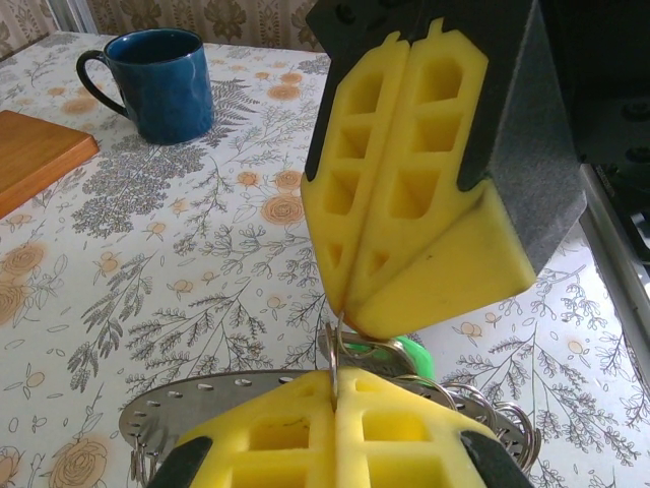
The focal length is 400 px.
The blue mug @ x=156, y=65 width? Answer: 11.7 cm
Measure how far the blue mug @ x=156, y=65 and the wooden board @ x=39, y=149 are from each other. Answer: 14.0 cm
